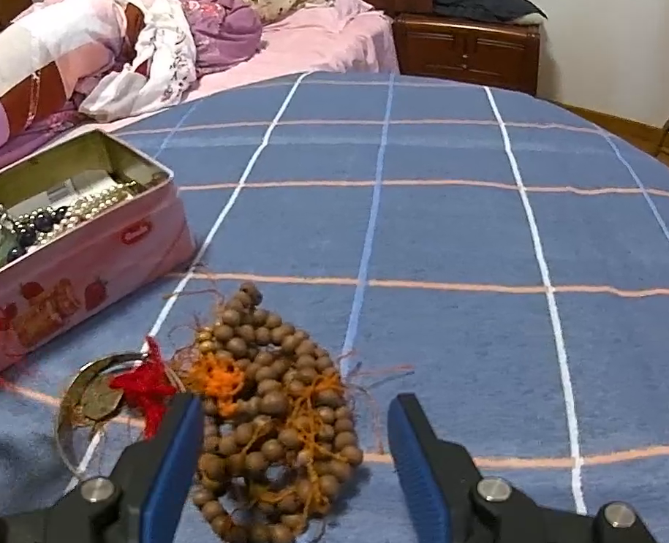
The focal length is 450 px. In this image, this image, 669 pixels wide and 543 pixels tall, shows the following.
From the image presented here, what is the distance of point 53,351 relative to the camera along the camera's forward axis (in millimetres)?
191

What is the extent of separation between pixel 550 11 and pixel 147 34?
1.558 meters

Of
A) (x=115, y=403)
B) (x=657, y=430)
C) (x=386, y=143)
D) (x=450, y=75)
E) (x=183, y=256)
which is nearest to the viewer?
(x=657, y=430)

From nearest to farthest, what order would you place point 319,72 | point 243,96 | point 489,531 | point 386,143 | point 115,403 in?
point 489,531, point 115,403, point 386,143, point 243,96, point 319,72

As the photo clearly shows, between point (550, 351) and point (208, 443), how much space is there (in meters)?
0.141

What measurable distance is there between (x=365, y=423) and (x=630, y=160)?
11.03 inches

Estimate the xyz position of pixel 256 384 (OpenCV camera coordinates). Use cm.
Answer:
(-2.8, 4.2, 15.9)

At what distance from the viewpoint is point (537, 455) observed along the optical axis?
0.455 ft

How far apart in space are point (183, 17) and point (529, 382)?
1212mm

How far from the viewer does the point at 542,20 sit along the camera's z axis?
4.615 feet

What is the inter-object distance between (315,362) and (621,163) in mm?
271

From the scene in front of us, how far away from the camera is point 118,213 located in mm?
198

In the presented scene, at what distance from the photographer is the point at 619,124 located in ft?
5.422

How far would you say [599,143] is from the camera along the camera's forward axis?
298 mm

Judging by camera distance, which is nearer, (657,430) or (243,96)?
(657,430)

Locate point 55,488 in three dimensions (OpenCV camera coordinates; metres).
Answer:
(-0.107, 0.085, 0.135)

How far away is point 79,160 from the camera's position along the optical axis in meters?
0.300

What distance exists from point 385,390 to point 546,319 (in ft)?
0.269

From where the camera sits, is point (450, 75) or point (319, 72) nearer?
point (319, 72)

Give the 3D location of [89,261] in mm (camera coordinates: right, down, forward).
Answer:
(-118, -6, 195)

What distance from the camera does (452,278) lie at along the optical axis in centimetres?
21.2

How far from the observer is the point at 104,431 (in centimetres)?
15.8
